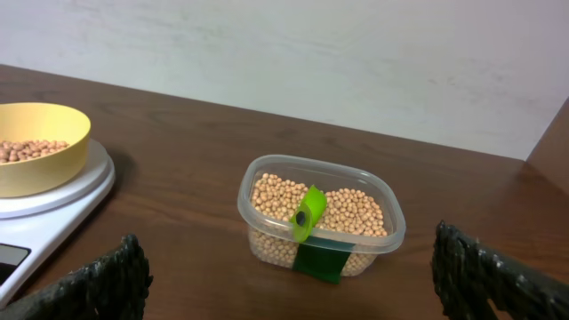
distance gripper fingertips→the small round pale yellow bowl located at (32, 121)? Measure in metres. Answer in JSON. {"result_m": 0.352}
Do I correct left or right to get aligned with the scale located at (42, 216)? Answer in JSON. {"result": "left"}
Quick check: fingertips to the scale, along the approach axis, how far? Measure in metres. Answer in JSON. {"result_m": 0.143}
